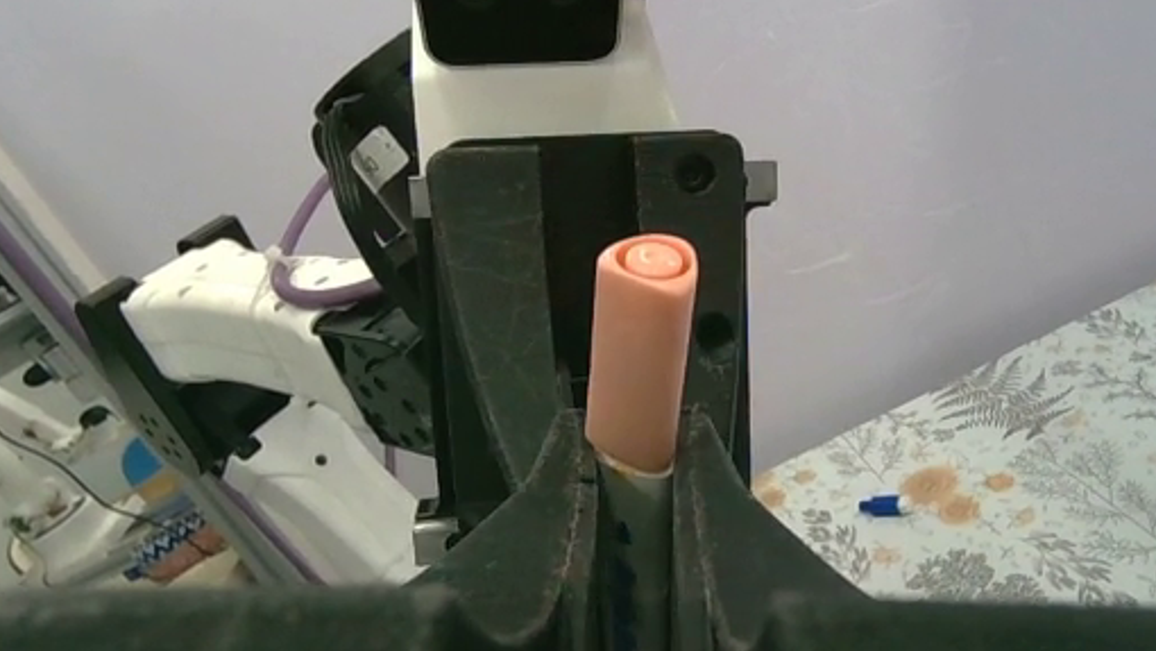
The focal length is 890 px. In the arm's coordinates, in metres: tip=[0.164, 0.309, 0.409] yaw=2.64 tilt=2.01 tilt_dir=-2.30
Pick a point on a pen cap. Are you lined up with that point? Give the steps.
Pen cap: at (647, 271)
Where the gripper would land, going straight down: below the image
Error right in the image ≈ 0.017 m
Error up in the image ≈ -0.032 m (measured parallel to the ground, though from here the point appears above the landing spot)
Image right, in the arm's axes = (cos(yaw), sin(yaw)) = (cos(2.64), sin(2.64)) = (-0.877, 0.481)
Image up, in the arm's axes = (-sin(yaw), cos(yaw)) = (-0.481, -0.877)
Move = error right × image right + error up × image up = 0.017 × (-0.877, 0.481) + (-0.032) × (-0.481, -0.877) = (0.000, 0.036) m
New position = tip + move = (0.164, 0.309) + (0.000, 0.036) = (0.164, 0.345) m
Distance to move = √(0.000² + 0.036²) = 0.036 m
Lined up (within 0.02 m)? 0.036 ≥ 0.02, so no
